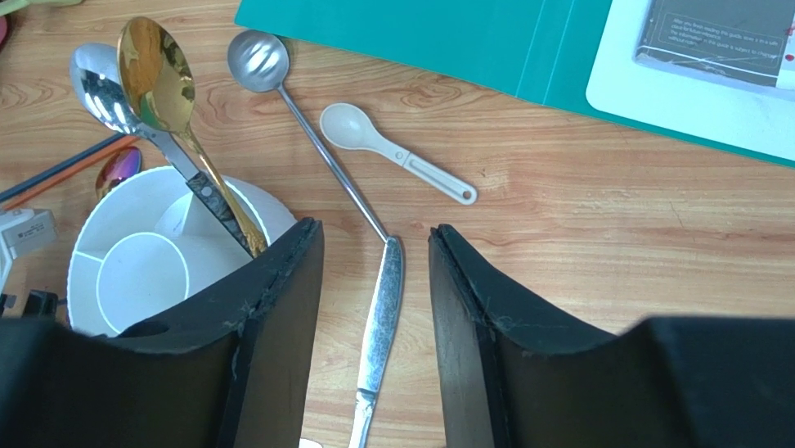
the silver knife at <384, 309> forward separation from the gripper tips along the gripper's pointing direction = 3 in
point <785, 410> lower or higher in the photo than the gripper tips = lower
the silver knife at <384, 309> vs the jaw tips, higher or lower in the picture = lower
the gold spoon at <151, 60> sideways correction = left by 5 in
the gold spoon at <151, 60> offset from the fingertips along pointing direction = 6 in
